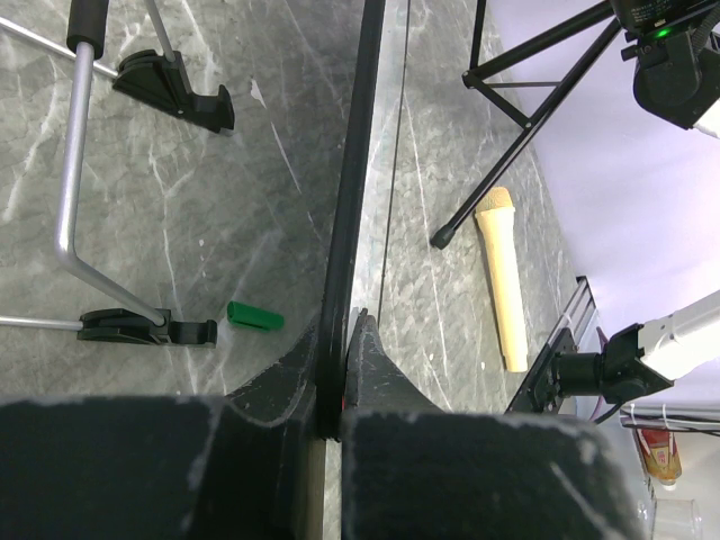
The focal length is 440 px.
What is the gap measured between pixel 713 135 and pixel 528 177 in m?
0.378

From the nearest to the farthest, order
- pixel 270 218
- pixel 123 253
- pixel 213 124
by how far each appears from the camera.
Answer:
pixel 123 253, pixel 213 124, pixel 270 218

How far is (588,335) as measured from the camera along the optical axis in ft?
2.744

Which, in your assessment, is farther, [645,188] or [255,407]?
[645,188]

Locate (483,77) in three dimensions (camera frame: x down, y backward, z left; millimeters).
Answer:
(-254, -567, -162)

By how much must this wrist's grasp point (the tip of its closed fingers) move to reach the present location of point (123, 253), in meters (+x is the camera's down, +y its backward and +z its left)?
(-0.029, -0.102, 0.129)

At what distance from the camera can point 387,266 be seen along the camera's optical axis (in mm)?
426

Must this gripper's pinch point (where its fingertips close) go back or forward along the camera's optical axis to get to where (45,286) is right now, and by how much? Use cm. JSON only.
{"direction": "forward", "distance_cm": 7.2}

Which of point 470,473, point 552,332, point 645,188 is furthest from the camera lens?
point 645,188

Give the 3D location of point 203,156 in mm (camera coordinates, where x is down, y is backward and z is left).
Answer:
(-79, -300, 106)

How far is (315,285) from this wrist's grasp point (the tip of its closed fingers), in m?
0.208

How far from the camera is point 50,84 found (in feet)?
0.782

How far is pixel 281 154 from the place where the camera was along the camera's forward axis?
0.353 meters

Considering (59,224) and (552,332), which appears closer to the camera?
(59,224)

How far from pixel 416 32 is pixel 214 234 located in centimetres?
41.5

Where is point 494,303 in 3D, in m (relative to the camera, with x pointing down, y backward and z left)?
(0.039, -0.571, -0.177)

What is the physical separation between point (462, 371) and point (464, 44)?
1.577ft

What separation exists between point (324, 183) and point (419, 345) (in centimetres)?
18.4

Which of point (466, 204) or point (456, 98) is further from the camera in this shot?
point (456, 98)

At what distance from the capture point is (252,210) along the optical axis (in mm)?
322

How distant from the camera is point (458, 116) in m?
0.593

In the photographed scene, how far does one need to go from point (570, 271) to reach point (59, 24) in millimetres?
831

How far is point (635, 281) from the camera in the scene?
2.732 ft

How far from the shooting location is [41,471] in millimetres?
31

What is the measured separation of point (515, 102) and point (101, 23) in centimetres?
75.6

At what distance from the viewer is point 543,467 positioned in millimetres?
31

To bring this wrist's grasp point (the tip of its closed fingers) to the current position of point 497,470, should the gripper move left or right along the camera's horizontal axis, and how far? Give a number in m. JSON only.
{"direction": "right", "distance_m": 0.016}
